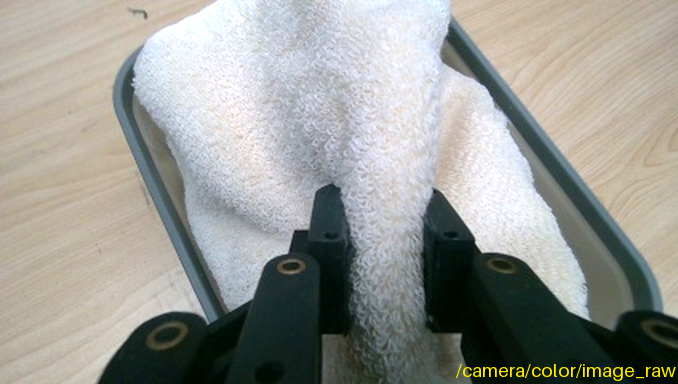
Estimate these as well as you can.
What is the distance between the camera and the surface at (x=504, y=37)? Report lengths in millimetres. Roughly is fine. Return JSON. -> {"result_mm": 319}
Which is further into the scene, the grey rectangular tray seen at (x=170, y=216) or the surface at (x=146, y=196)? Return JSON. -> {"result": "surface at (x=146, y=196)"}
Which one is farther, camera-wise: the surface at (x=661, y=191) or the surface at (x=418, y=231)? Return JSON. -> {"result": "surface at (x=661, y=191)"}
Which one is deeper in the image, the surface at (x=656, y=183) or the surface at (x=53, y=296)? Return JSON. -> {"result": "surface at (x=656, y=183)"}
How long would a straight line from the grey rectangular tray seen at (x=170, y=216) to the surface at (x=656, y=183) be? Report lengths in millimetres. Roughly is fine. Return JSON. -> {"result_mm": 361}
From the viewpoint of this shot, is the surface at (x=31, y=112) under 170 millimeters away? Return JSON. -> {"result": false}
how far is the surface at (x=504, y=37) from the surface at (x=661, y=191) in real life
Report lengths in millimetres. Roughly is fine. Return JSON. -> {"result_mm": 184}
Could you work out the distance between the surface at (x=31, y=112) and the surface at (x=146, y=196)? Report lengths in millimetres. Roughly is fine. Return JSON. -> {"result_mm": 121}
